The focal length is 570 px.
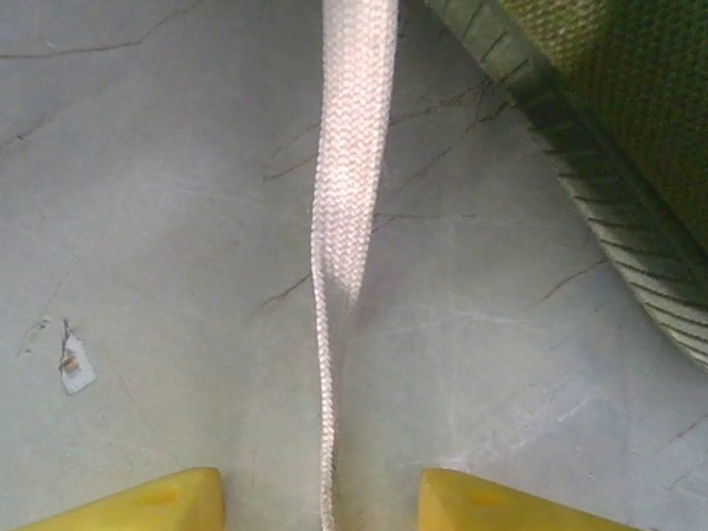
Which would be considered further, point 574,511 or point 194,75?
point 194,75

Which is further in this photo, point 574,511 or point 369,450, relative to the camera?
point 369,450

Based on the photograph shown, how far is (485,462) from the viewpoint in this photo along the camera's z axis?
0.340ft

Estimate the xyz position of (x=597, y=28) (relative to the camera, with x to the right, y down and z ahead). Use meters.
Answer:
(0.028, -0.027, 0.068)

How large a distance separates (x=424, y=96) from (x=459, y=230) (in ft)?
0.084

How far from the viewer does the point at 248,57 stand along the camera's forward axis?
0.099 meters

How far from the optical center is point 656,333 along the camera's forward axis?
4.48 inches

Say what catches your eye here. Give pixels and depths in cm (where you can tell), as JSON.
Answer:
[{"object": "small pale scrap", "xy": [76, 366], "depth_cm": 8.9}, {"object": "flat lace", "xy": [348, 154]}]

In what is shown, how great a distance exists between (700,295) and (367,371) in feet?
0.169

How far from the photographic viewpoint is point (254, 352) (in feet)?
0.313

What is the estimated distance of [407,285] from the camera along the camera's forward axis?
10.3 centimetres

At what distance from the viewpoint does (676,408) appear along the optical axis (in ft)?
0.372

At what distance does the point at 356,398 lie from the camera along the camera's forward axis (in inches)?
3.90

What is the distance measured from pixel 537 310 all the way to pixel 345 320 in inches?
1.45

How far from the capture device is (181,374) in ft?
0.303

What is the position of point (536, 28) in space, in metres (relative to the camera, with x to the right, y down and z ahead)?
(0.021, -0.028, 0.069)

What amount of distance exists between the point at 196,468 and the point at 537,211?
0.250 ft
